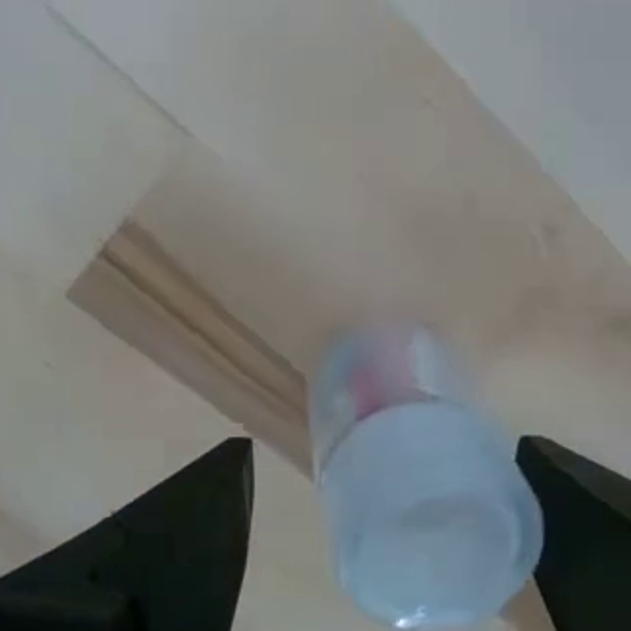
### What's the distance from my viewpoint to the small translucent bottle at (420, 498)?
0.080 m.

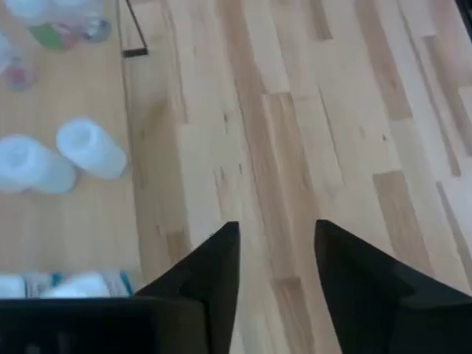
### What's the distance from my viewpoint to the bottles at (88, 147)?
0.239 m.

